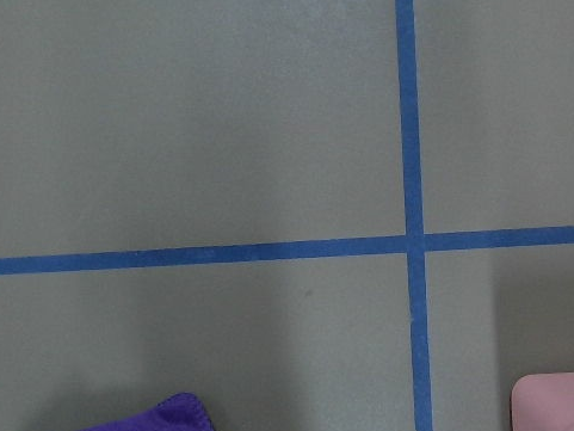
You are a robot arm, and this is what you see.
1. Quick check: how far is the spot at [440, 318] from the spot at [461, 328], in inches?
Approx. 0.5 inches
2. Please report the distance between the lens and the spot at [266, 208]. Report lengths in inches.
Approx. 12.6 inches
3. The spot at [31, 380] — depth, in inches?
Approx. 13.2 inches
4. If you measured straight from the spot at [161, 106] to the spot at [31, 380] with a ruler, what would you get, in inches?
Approx. 7.2 inches
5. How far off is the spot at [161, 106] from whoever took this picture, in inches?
Approx. 12.9 inches
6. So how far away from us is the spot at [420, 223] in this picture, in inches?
Approx. 12.3 inches
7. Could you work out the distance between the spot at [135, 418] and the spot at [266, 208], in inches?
Approx. 5.6 inches
